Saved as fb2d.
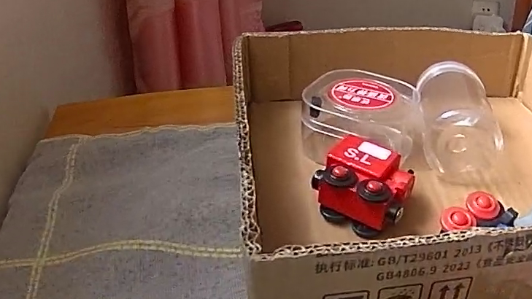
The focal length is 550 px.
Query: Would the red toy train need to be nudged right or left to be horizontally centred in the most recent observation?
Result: Left.
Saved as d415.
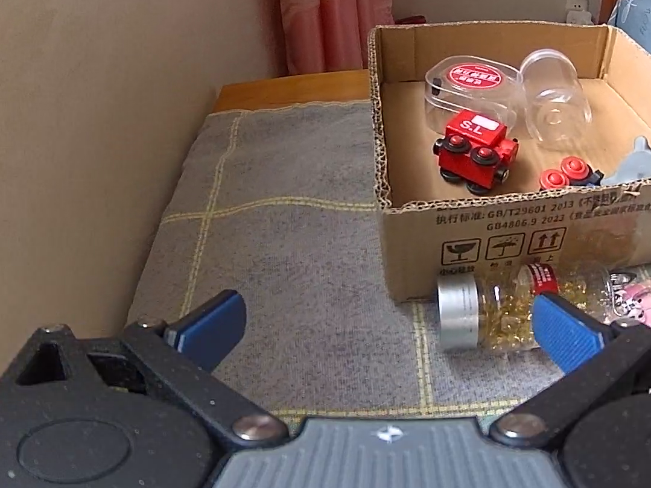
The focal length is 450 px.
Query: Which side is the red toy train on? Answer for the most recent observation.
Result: Right.
